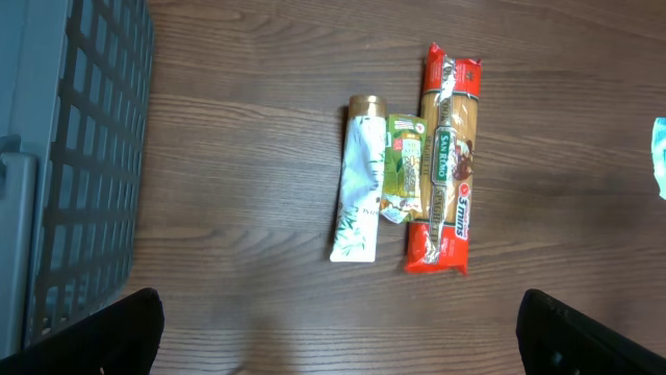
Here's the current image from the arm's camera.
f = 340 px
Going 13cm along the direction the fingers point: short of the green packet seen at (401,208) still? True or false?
true

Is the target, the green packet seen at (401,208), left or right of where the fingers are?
I'd say right.

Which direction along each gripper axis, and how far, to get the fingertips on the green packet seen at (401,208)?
The gripper should go 8.4cm right, 13.9cm down and 30.2cm forward.

